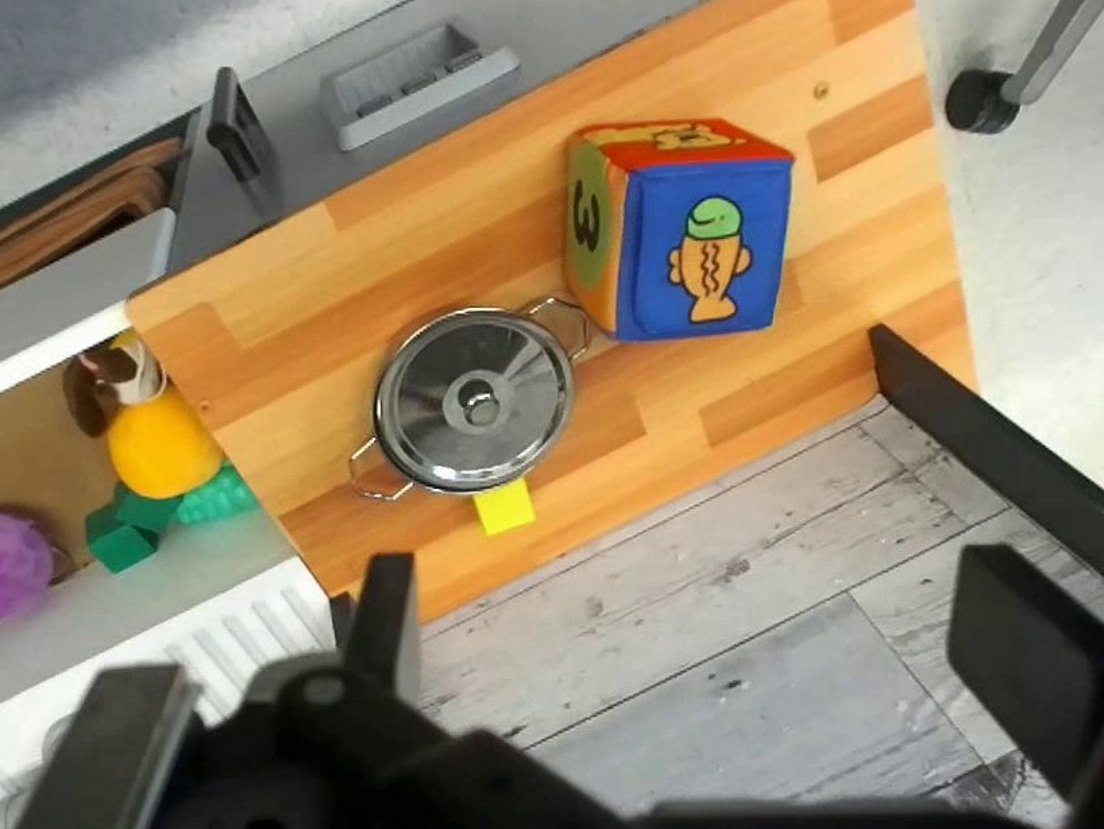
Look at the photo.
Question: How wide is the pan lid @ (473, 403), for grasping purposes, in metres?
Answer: Maybe 0.105 m.

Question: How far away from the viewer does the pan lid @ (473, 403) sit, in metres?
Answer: About 0.502 m from the camera.

